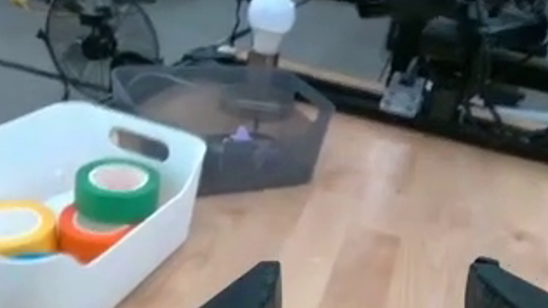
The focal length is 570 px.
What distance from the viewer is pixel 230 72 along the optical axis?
68.1 cm

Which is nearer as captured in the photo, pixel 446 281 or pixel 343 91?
pixel 446 281

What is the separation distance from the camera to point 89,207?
1.335 feet

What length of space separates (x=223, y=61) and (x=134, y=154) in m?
0.400

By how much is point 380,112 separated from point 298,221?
30.5cm

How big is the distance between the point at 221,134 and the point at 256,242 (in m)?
0.202

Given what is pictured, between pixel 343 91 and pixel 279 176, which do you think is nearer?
pixel 279 176

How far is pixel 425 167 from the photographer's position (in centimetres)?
64.7

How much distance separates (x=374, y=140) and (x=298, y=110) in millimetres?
120

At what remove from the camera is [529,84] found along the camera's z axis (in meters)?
0.998

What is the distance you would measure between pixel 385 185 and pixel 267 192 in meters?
0.135

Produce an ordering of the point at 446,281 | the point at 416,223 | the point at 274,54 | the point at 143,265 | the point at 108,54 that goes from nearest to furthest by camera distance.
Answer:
the point at 143,265 < the point at 446,281 < the point at 416,223 < the point at 274,54 < the point at 108,54

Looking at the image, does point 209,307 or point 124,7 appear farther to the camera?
point 124,7

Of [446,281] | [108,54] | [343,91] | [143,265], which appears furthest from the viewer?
[108,54]

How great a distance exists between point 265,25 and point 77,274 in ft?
1.430

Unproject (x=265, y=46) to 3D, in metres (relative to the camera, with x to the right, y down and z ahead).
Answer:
(-0.009, -0.131, 0.699)

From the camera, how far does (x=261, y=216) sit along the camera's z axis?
1.667ft

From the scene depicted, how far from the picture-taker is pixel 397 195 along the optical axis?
576 millimetres

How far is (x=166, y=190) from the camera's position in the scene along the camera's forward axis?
18.07 inches

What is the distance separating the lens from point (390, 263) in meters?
0.467

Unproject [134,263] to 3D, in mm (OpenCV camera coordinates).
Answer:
(-93, 74, 384)

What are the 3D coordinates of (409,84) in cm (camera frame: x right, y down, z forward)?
(20.0, -10.1, 81.7)

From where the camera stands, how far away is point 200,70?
2.196ft
